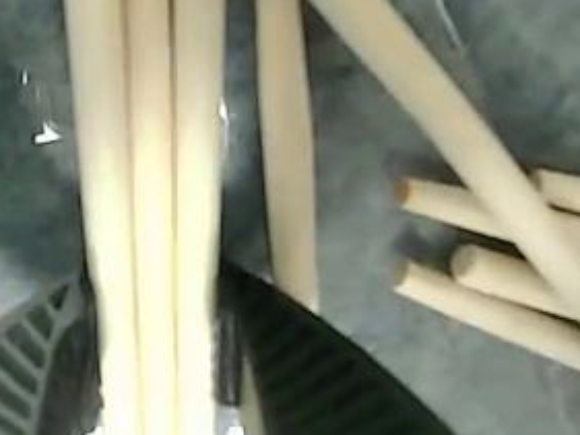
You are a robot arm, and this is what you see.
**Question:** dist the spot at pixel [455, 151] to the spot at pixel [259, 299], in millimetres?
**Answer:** Roughly 29 mm.

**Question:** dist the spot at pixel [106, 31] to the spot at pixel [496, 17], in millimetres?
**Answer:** Roughly 40 mm.

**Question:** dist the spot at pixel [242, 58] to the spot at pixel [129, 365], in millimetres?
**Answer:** Roughly 42 mm.

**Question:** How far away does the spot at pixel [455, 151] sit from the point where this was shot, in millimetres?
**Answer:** It's about 107 mm away.

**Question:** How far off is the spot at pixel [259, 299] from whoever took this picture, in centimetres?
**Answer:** It's roughly 11.4 cm from the lens.

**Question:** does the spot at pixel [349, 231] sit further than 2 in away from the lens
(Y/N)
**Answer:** Y

